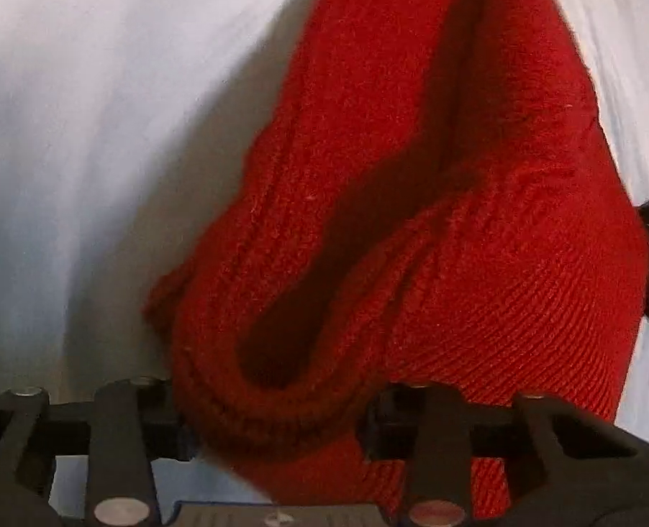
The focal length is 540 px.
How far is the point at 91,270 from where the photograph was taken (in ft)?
0.475

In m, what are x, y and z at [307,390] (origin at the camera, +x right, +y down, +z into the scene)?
(-0.004, 0.030, 0.122)

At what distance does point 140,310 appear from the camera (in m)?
0.156

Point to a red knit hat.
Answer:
(443, 193)

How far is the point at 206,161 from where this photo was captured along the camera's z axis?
0.174 meters

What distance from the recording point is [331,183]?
0.158 m

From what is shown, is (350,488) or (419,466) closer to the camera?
(419,466)

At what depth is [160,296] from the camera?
15.5 cm

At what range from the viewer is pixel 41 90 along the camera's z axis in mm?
133

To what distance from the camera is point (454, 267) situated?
140mm

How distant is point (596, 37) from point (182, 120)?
57.7 centimetres

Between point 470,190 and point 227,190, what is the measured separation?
3.20 inches

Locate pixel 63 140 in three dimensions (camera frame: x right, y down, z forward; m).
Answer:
(-0.075, -0.035, 0.139)

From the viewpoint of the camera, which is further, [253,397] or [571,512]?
[253,397]

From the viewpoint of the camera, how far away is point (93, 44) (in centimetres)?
14.5

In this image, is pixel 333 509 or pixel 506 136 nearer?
pixel 333 509

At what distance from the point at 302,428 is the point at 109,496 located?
0.204 feet

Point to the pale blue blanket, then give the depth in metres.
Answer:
(11, 34), 0.126 metres

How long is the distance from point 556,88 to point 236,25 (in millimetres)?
125
